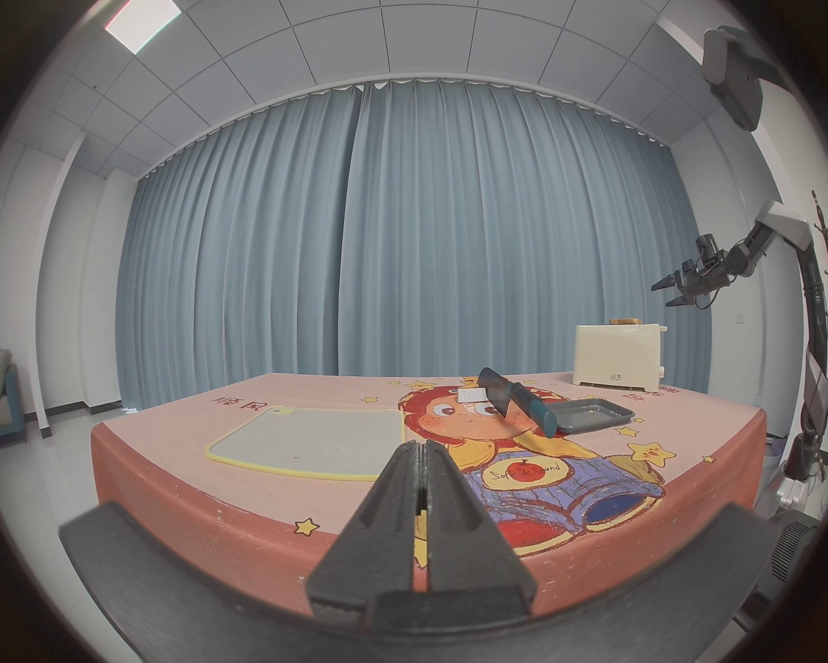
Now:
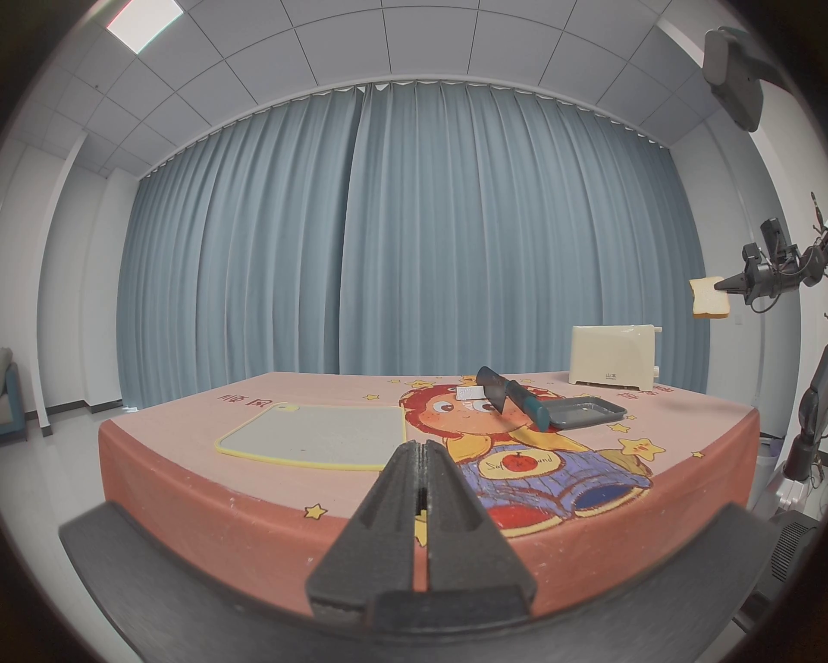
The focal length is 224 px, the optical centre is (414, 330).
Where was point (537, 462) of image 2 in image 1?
[544, 471]
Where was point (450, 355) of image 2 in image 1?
[451, 355]
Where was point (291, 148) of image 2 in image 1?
[289, 147]
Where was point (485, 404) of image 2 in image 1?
[488, 407]
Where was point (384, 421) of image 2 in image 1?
[382, 426]
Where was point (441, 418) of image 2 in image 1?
[442, 422]
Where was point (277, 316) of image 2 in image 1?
[275, 316]
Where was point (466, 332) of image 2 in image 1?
[467, 332]
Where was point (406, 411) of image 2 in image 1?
[406, 414]
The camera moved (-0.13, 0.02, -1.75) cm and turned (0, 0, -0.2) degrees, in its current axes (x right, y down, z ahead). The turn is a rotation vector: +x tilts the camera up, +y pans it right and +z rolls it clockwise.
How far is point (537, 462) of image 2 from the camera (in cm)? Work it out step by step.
Same point in image 1: (544, 471)
Lens distortion: too large to triangulate
Estimated depth ≈ 20.8 cm
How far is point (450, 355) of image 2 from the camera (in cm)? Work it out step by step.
Same point in image 1: (451, 355)
Lens distortion: small
With the camera's turn undone = (451, 355) rotated by (0, 0, 0.2) degrees = (451, 355)
Parallax in x = 451 − 450 = 1 px, too small to triangulate
Estimated depth ≈ 117.3 cm
